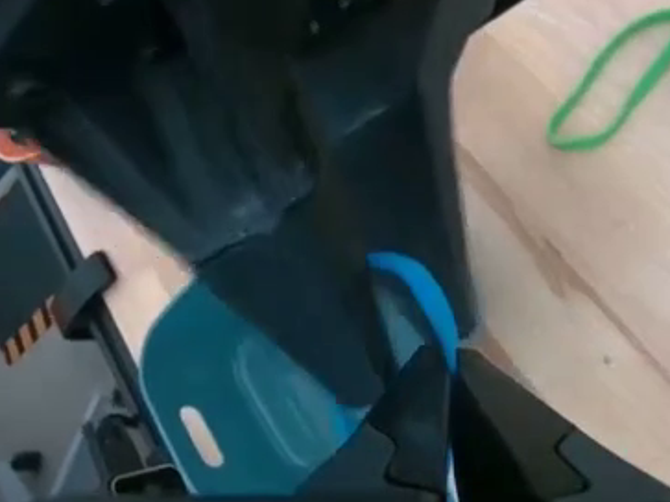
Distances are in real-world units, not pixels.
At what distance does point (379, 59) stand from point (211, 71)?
49 millimetres

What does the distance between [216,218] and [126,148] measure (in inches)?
0.74

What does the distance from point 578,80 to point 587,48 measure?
0.61 inches

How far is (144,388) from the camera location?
0.286 meters

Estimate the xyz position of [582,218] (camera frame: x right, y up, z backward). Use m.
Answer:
(0.110, 0.014, -0.255)

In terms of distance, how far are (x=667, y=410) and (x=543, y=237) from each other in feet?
0.292

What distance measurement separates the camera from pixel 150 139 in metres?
0.102

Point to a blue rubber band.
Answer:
(414, 309)

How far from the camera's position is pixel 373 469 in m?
0.062

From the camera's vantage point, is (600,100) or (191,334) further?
(191,334)

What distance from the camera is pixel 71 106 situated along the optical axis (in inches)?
3.96

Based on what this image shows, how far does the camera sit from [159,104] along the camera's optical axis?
0.325 ft

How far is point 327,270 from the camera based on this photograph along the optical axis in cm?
10.0

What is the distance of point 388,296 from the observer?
133 mm

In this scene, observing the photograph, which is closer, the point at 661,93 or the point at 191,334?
the point at 661,93

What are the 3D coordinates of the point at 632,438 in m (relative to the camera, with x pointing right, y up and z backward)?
(0.122, -0.077, -0.231)

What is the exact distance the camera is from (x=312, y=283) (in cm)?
10.1

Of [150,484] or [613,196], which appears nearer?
[613,196]
